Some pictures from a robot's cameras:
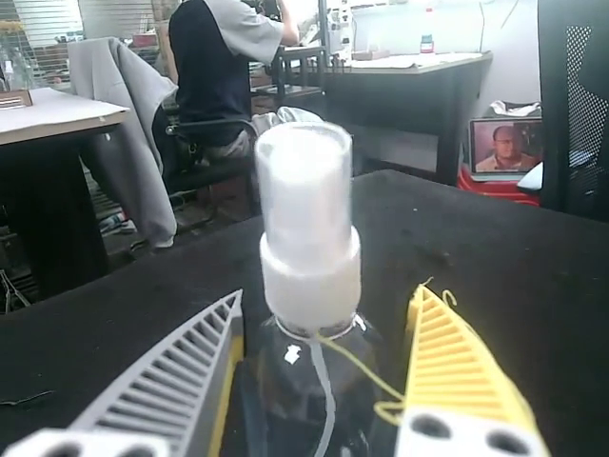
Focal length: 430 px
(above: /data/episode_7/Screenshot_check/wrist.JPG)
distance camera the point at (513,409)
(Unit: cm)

Approximately 8.0 cm.

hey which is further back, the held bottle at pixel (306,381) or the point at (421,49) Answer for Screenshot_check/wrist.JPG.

The point at (421,49).

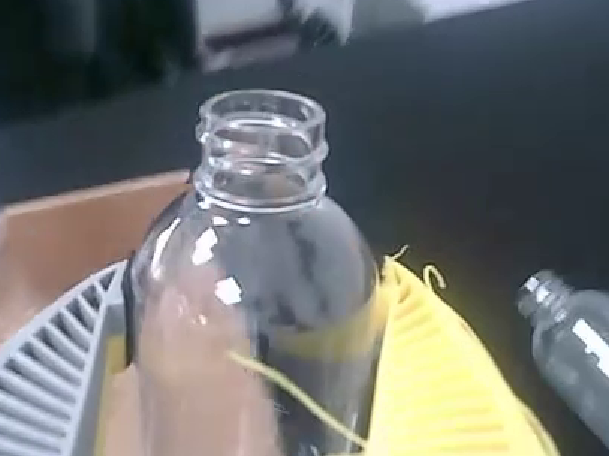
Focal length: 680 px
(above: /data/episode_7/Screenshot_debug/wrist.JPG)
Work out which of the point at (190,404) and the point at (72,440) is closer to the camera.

The point at (72,440).

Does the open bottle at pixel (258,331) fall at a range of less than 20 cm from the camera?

Yes.

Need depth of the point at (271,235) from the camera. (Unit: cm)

Approximately 10.6 cm.

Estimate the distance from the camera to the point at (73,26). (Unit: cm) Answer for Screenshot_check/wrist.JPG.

Approximately 210.0 cm.

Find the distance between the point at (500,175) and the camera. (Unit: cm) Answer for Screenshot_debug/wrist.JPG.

Approximately 44.8 cm.

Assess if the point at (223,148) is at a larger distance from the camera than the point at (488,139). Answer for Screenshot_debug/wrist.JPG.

No.

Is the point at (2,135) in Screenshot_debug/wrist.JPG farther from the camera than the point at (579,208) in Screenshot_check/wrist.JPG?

No.

